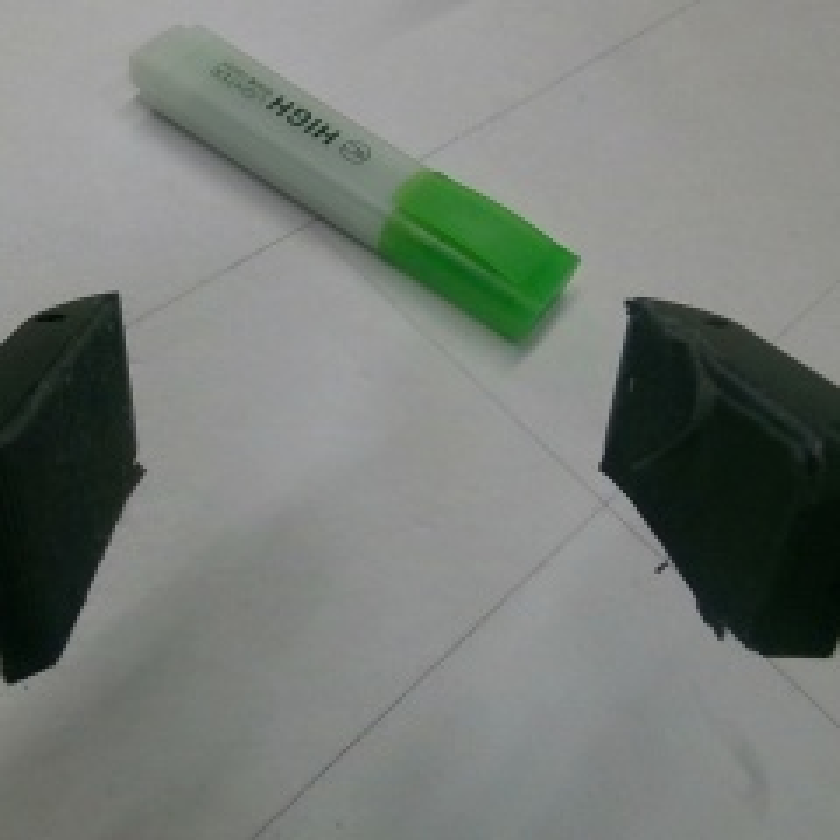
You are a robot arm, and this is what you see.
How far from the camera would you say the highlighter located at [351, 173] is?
Its depth is about 0.172 metres.

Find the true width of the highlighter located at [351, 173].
My estimate is 0.023 metres.

